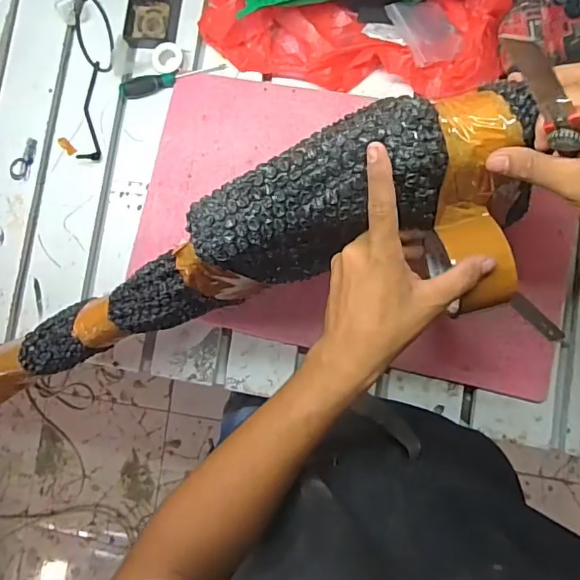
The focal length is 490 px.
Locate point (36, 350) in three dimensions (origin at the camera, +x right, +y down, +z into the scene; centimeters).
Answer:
(-27.4, 6.3, 53.4)

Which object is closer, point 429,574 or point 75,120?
point 429,574

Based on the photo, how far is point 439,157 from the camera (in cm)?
34.6

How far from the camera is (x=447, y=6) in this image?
609mm

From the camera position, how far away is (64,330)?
0.535m

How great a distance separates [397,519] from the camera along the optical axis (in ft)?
1.268

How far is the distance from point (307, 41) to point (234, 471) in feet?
1.686

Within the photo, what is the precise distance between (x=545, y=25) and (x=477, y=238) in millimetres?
331

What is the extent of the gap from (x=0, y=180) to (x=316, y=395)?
0.598 metres

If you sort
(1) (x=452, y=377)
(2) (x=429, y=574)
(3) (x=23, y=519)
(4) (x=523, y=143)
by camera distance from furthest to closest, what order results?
1. (3) (x=23, y=519)
2. (1) (x=452, y=377)
3. (4) (x=523, y=143)
4. (2) (x=429, y=574)

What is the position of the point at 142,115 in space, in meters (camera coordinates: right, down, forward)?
(-0.211, -0.249, 0.674)

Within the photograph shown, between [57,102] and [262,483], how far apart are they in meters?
0.610

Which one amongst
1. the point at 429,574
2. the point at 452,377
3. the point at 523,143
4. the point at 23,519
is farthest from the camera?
the point at 23,519

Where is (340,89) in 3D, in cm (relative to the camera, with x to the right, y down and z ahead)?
(6.6, -26.9, 63.6)

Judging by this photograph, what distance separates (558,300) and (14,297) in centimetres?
72.7

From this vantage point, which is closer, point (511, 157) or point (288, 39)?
point (511, 157)

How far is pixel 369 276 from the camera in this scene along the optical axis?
38.0 cm

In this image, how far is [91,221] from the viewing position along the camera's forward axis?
0.693 meters

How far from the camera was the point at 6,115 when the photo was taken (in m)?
0.702

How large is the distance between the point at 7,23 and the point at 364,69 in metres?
0.555

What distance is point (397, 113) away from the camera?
1.123 feet

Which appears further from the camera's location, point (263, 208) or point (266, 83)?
point (266, 83)

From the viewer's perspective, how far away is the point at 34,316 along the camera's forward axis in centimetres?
70.2
